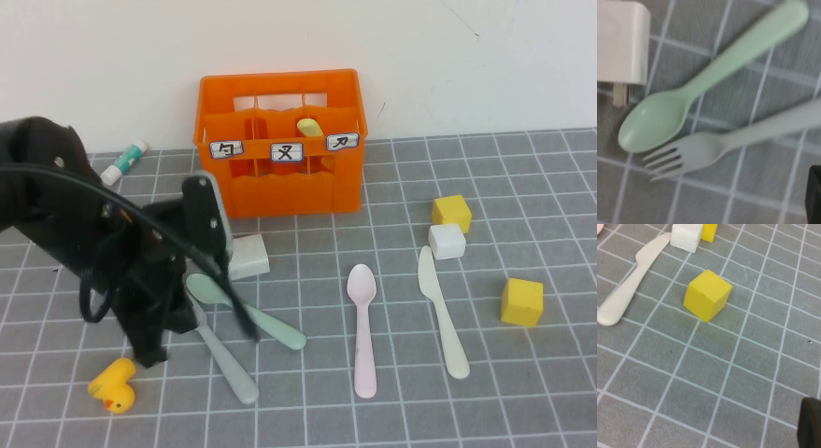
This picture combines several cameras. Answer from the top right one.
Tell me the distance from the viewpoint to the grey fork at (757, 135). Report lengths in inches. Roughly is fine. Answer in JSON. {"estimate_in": 8}
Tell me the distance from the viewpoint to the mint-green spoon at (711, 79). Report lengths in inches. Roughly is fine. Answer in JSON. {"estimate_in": 8}
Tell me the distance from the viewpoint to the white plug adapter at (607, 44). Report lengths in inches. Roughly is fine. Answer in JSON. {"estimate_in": 7}
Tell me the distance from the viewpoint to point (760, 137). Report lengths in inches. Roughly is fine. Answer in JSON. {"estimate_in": 8}
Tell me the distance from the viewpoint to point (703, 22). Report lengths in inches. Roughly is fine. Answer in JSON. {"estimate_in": 8}
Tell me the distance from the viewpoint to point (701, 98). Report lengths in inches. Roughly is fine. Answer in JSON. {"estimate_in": 8}
